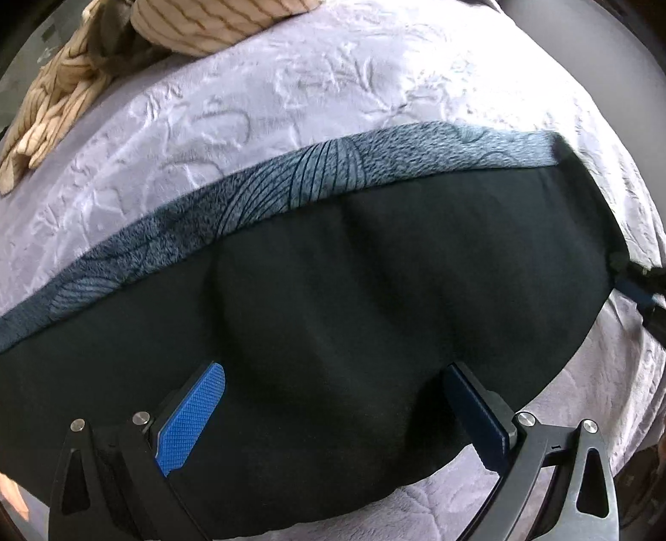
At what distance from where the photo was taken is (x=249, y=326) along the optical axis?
0.11 meters

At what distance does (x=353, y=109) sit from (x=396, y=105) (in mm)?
30

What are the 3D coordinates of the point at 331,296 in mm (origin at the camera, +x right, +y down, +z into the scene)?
(-1, 12, 119)

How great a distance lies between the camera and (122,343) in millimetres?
113

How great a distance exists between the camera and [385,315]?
0.12 m

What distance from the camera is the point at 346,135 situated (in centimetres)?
13.9

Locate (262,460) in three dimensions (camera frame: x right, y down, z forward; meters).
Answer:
(-0.032, 0.085, 0.092)

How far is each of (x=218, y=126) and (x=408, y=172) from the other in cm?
11.9

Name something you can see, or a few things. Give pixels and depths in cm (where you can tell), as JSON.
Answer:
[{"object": "pants", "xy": [373, 294], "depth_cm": 11.9}, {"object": "pale lilac embossed blanket", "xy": [287, 81], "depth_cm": 14.3}, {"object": "beige cloth", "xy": [202, 26]}]

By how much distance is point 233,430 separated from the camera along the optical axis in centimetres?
9.8

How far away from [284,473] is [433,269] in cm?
11.9

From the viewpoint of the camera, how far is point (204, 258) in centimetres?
13.0

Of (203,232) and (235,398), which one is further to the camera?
(203,232)

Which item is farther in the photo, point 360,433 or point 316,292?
point 316,292

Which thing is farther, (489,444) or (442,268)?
(442,268)

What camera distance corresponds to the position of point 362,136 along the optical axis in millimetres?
139

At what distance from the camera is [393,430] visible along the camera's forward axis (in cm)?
9.6

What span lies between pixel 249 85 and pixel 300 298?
0.15 meters
